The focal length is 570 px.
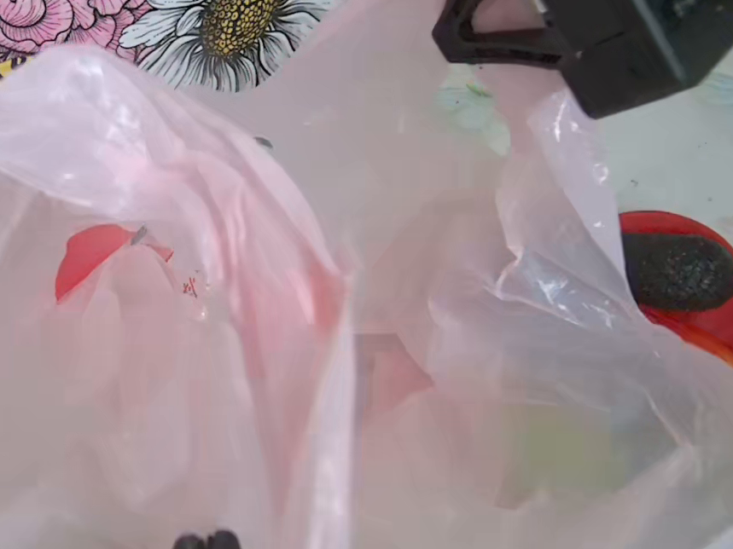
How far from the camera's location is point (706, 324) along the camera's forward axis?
49.0 cm

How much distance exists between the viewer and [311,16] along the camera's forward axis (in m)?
0.661

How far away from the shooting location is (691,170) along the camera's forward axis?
0.586m

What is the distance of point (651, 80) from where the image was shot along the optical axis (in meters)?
0.164

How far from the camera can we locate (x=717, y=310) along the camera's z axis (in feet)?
1.598

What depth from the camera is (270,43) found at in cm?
65.0

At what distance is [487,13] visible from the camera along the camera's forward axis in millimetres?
227
